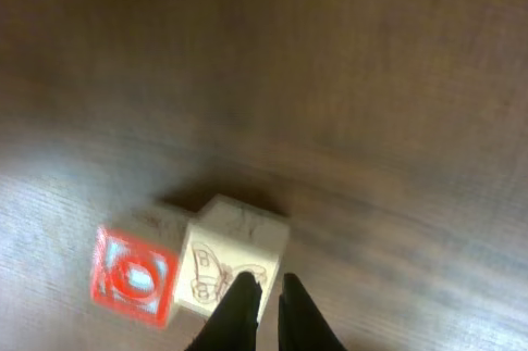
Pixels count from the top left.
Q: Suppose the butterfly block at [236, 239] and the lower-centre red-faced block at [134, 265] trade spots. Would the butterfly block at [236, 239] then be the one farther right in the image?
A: no
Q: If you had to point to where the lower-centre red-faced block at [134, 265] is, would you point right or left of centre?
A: left
